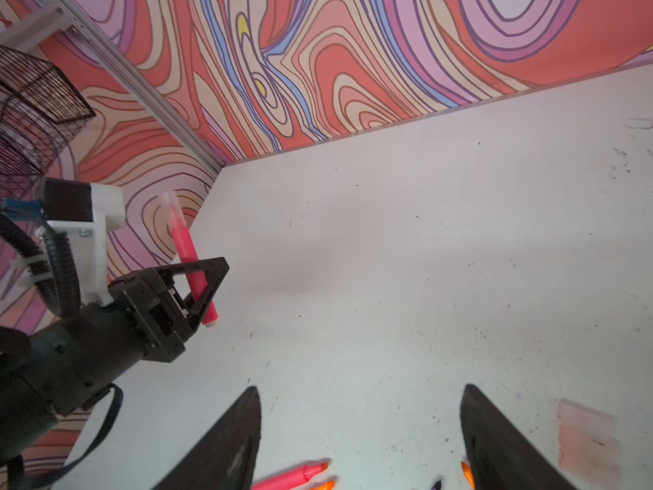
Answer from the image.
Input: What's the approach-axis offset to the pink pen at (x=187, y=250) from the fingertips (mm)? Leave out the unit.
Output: 181
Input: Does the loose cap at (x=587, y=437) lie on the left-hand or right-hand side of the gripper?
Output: right
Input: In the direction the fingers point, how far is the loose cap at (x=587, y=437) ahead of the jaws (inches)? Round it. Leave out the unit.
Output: 3
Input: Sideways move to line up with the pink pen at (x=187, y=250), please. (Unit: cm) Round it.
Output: left: 16
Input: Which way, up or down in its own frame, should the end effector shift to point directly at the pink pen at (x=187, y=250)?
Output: down
